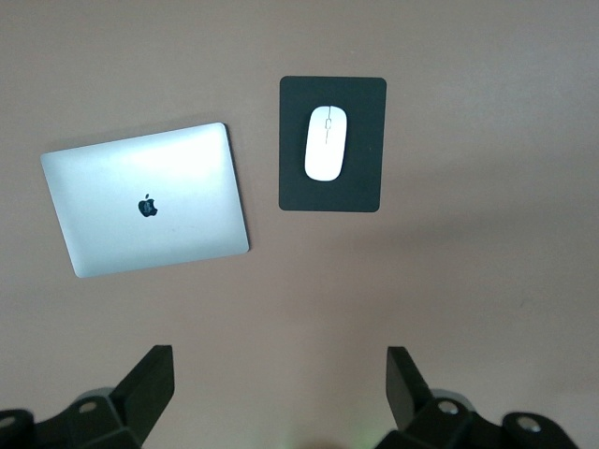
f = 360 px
farther of the point at (158, 65) and the point at (69, 347) - the point at (69, 347)
direct distance the point at (362, 293)–the mouse at (326, 142) - 0.26m
the point at (300, 183) camera depth - 0.59m
range the point at (300, 183) to the point at (158, 65) - 0.28m
the point at (281, 81) distance to camera - 0.56m
depth to the point at (467, 229) - 0.60m
